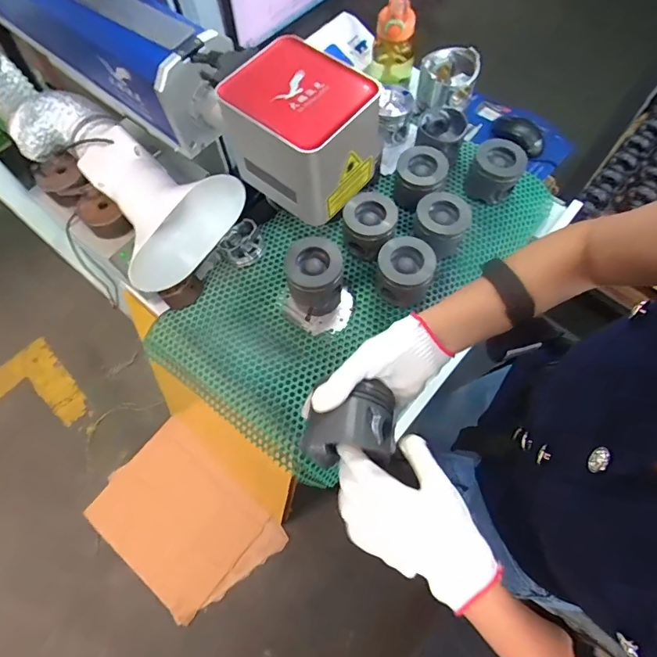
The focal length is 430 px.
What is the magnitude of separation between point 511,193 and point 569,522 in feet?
2.261

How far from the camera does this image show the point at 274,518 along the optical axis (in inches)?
52.75

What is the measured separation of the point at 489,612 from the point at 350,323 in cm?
45.2

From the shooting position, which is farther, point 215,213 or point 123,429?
point 123,429

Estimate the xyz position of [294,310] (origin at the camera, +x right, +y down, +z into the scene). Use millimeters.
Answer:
(-58, -31, 744)

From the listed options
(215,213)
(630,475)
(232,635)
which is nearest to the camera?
(630,475)

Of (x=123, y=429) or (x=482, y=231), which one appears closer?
(x=482, y=231)

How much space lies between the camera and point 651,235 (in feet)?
1.158

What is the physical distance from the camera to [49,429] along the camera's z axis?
1.490m

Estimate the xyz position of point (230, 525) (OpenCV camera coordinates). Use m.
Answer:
(-0.302, 0.606, 1.338)

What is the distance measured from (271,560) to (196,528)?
0.247 metres

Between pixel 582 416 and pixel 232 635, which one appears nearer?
pixel 582 416

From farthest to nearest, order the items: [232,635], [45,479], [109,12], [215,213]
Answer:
1. [45,479]
2. [232,635]
3. [215,213]
4. [109,12]

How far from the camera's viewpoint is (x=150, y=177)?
0.554 meters

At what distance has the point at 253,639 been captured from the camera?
1219 millimetres

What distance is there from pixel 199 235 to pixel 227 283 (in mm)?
159

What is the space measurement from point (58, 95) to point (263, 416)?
0.542 m

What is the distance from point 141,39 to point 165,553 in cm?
131.7

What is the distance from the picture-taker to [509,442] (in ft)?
1.524

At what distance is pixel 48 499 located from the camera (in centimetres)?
136.2

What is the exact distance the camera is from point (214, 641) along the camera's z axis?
1.226 meters

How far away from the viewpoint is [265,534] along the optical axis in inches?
52.30

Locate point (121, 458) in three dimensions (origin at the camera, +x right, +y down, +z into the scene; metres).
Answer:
(-0.681, 0.429, 1.430)
